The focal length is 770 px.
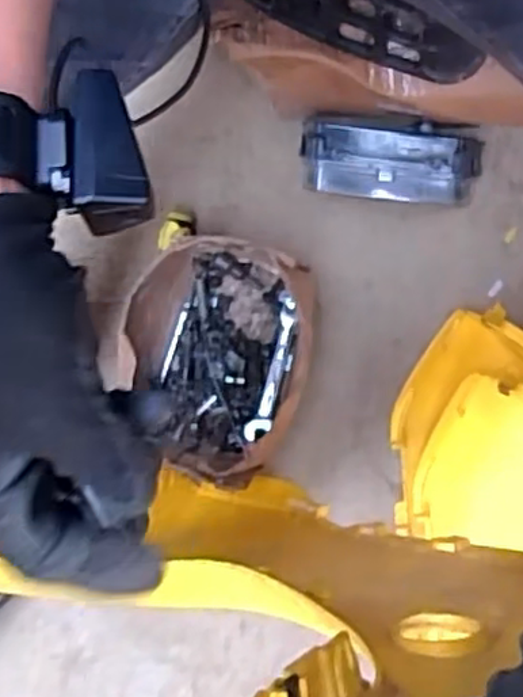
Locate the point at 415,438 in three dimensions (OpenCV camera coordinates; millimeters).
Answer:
(147, 80, 752)

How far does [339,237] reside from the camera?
0.813 meters

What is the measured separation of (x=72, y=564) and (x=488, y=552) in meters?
0.270

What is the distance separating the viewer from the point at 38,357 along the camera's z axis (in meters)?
0.307

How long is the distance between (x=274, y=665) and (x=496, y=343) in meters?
0.343

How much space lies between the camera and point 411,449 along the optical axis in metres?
0.752

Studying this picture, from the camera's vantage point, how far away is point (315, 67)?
2.146ft

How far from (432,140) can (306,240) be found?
0.174 metres

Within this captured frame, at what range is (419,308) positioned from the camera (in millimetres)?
792

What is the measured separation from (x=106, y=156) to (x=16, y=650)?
646 millimetres

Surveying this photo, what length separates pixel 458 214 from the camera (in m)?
0.784

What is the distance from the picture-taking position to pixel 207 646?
816 millimetres

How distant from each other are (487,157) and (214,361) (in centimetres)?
34.9

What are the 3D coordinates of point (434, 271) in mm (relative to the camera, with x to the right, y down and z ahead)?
(178, -78, 788)

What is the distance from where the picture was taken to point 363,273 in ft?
2.628

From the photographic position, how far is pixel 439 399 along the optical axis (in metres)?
0.750

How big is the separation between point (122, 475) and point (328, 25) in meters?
0.454

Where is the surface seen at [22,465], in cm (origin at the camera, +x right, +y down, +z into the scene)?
(-8.5, 3.8, 32.4)
